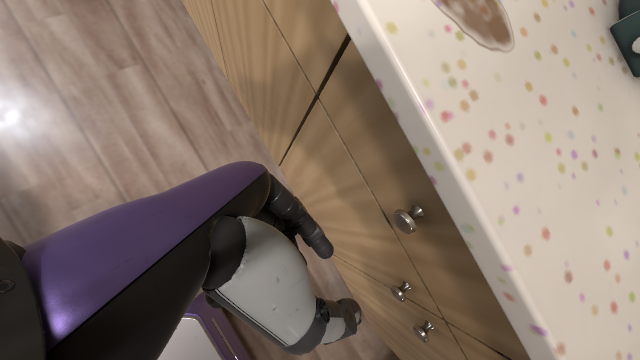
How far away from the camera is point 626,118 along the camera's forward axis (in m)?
0.219

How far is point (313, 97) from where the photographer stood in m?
0.352

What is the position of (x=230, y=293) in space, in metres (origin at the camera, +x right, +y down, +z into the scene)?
(-0.046, 0.059, 0.117)

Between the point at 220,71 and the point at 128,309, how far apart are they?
1.139 m

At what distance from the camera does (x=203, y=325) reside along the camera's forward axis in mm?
644

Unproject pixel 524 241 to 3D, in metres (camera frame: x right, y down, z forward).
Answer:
(0.148, 0.045, 0.164)

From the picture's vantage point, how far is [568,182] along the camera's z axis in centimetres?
18.5

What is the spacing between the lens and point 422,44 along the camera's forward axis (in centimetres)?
16.0

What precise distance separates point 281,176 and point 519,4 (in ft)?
2.976

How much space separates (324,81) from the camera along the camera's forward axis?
1.017 feet

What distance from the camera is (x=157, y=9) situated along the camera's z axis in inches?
38.06

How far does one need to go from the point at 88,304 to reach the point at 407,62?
0.193m

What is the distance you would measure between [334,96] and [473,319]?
335 mm

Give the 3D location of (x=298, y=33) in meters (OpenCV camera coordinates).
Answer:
(-0.028, -0.192, 0.297)

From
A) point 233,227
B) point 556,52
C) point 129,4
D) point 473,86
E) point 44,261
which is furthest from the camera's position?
point 129,4

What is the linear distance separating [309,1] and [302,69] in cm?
10.2

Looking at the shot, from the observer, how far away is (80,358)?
62 millimetres

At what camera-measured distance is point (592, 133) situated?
0.201 m

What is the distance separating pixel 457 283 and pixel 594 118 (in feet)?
0.692

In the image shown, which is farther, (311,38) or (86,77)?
(86,77)

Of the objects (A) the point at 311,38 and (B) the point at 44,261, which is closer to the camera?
(B) the point at 44,261

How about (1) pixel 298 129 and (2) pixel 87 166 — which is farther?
(2) pixel 87 166

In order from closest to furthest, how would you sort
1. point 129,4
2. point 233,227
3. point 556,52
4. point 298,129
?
1. point 233,227
2. point 556,52
3. point 298,129
4. point 129,4
